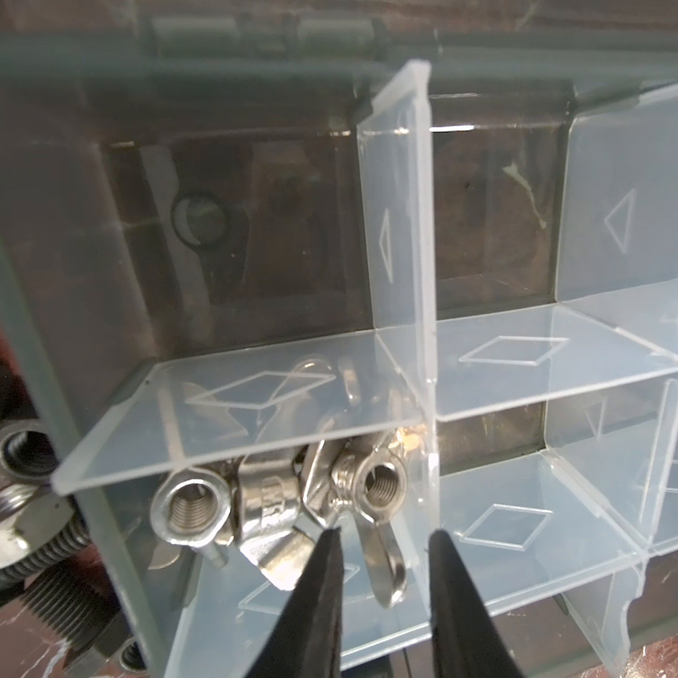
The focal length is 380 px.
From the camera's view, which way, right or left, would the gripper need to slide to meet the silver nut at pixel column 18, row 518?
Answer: left
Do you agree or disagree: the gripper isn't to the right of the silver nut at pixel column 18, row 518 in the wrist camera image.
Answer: disagree
